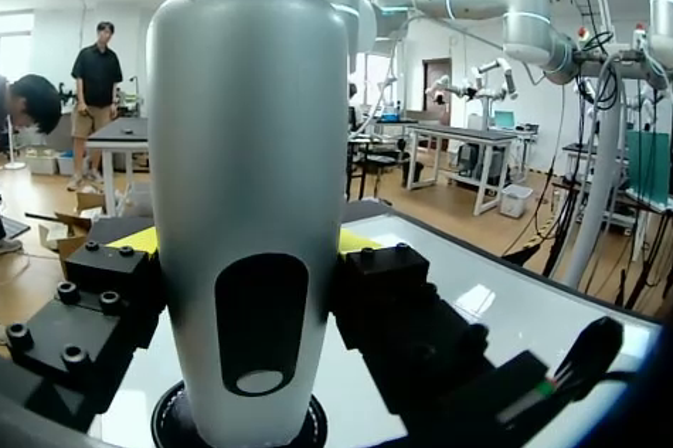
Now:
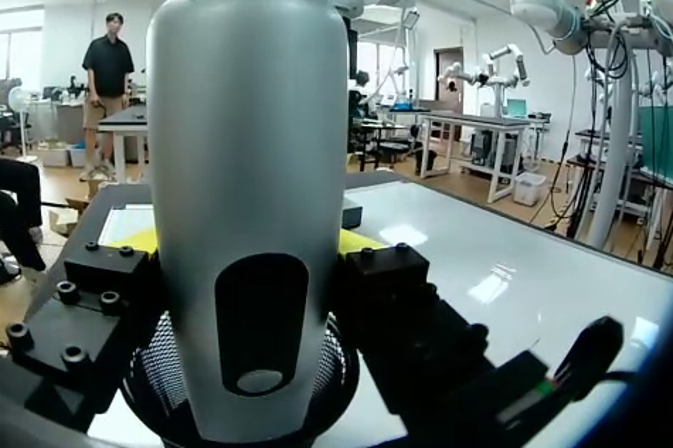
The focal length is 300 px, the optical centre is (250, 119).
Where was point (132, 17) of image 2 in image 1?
[122, 25]
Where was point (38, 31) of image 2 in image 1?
[28, 36]
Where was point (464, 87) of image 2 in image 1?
[451, 99]
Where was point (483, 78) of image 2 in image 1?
[471, 92]
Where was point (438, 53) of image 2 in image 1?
[426, 63]
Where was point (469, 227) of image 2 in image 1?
[448, 267]
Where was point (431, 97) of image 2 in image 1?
[419, 108]
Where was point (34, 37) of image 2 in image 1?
[24, 41]
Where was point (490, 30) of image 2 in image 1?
[480, 42]
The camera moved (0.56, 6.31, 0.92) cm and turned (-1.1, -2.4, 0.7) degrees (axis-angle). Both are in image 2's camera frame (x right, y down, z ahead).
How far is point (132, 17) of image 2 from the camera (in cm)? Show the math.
Match in image 1: (122, 25)
Lens distortion: too large to triangulate
Depth by eye ~ 458.8 cm
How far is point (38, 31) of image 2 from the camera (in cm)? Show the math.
Match in image 1: (28, 36)
Lens distortion: too large to triangulate
Depth by eye ~ 423.4 cm
